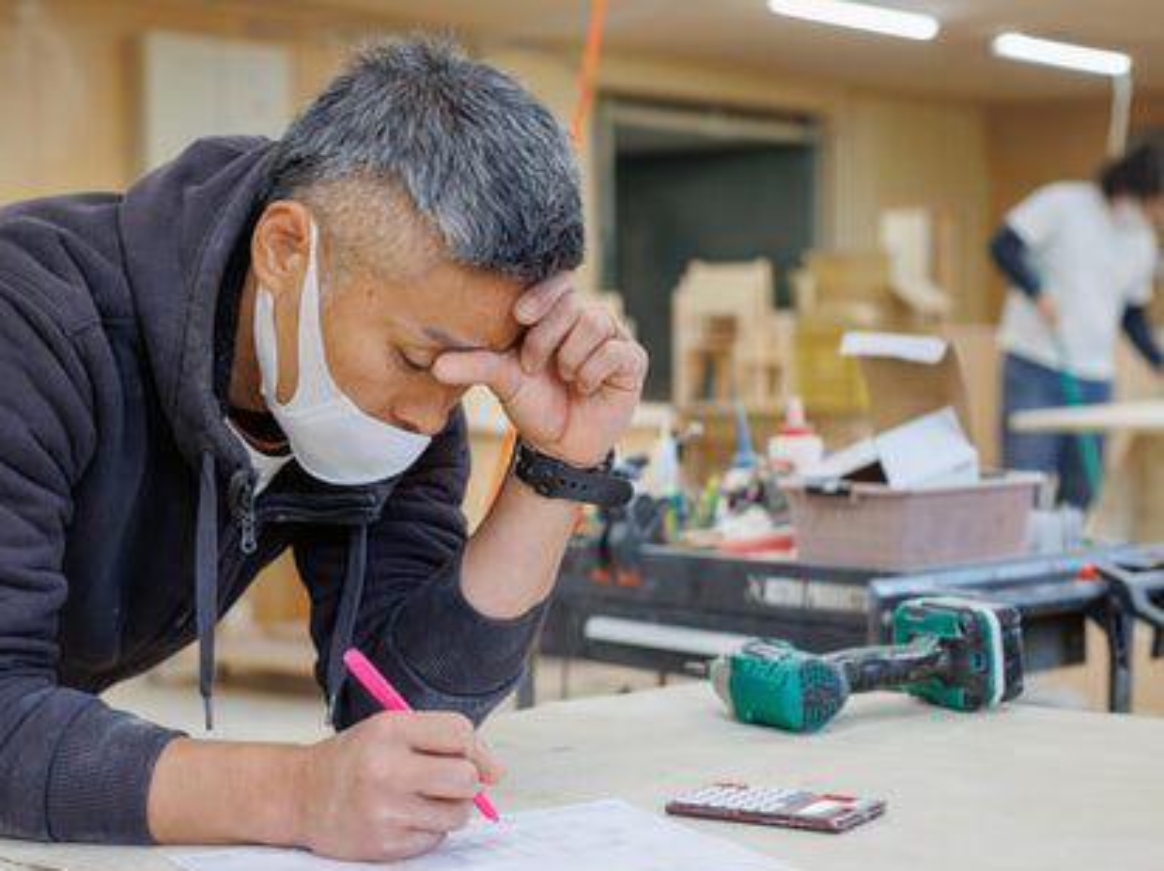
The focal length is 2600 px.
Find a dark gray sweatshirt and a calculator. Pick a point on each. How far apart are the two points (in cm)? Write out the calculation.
Dark gray sweatshirt: at (60, 511), depth ≈ 166.1 cm
Calculator: at (779, 807), depth ≈ 163.2 cm
Offset in the image plane ≈ 49.1 cm
Depth offset = 166.1 - 163.2 = 2.9 cm
Distance = √(offset in the image plane² + depth offset²) = √(49.1² + 2.9²) = 49.2 cm
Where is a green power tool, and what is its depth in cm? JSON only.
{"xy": [908, 663], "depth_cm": 195.2}
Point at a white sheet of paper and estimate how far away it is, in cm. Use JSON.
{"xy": [480, 869], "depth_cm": 153.6}
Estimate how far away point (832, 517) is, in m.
2.570
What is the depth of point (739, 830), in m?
1.611
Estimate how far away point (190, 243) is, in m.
1.730
